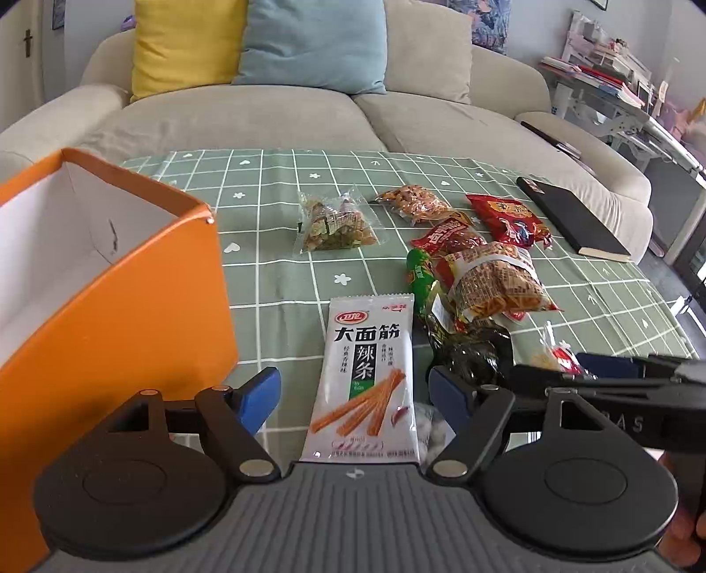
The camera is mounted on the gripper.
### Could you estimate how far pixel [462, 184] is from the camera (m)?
about 0.452m

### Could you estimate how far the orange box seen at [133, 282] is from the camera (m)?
about 0.096m

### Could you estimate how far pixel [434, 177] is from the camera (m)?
about 0.450m

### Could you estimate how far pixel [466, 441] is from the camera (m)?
about 0.069m

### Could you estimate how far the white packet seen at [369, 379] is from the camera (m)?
about 0.184m

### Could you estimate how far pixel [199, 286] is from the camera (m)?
about 0.135m

